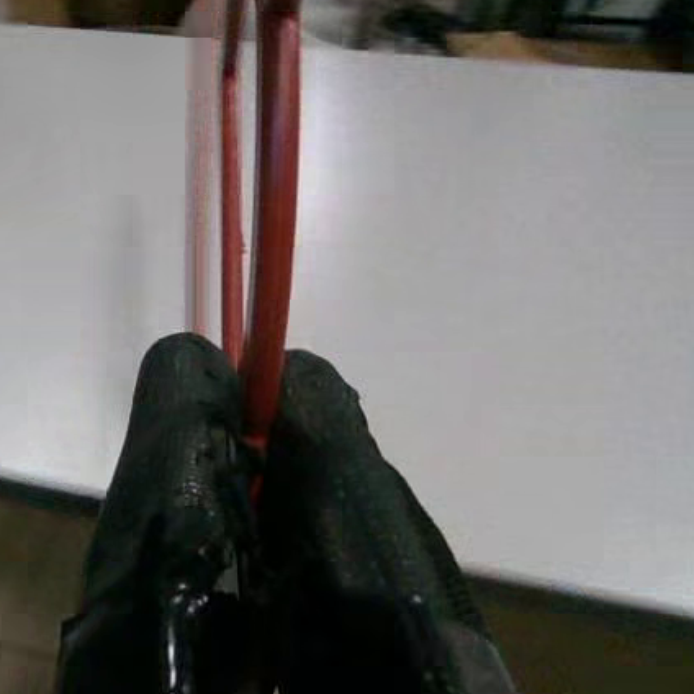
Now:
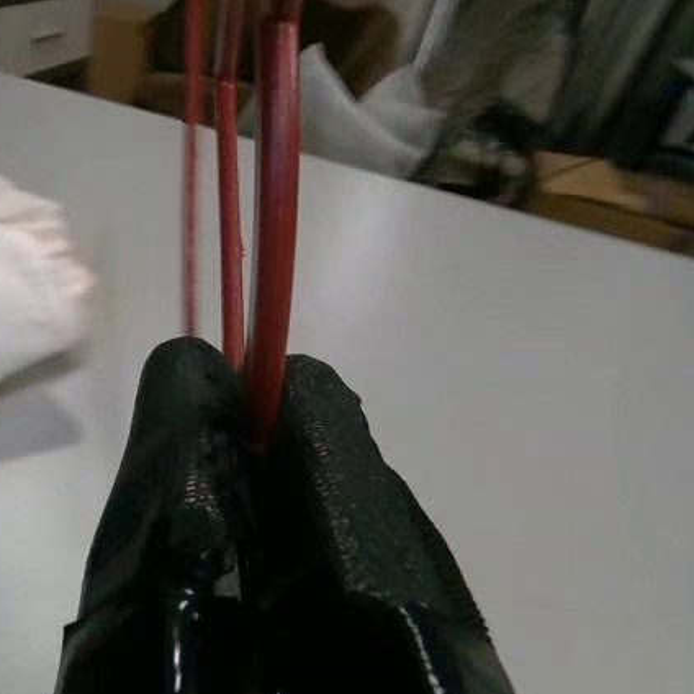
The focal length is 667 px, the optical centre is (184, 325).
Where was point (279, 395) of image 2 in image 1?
on the gripper
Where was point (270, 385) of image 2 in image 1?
on the gripper
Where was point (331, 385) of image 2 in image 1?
on the gripper
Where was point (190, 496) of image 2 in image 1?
on the gripper
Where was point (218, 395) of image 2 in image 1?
on the gripper
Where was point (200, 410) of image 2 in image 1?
on the gripper
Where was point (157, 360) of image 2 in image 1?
on the gripper
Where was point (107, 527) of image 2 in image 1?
on the gripper
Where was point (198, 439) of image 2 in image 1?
on the gripper
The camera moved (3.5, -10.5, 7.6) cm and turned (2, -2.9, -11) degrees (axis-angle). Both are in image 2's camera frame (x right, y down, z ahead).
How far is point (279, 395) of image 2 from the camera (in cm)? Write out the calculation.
In image 1: it moves with the camera, so can't triangulate
Depth by eye ≈ 7.5 cm
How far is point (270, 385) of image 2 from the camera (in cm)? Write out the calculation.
In image 1: it moves with the camera, so can't triangulate
Depth by eye ≈ 7.4 cm
